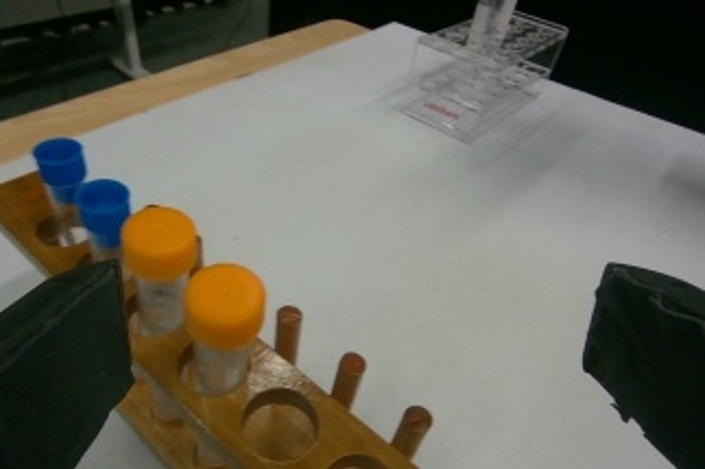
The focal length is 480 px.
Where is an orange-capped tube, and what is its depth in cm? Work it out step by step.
Location: (160, 230)
Endpoints: (131, 274), (190, 267)
Span in the image = √((190 − 131)² + (274 − 267)²) = 59 px
Real span ≈ 1.7 cm
Distance from the camera = focal length × real span ÷ span in the image = 480 × 1.7 ÷ 59 = 13.8 cm
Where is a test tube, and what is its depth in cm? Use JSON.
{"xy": [101, 193], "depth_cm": 15.3}
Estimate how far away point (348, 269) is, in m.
0.31
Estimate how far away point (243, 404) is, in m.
0.14
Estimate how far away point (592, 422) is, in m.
0.24
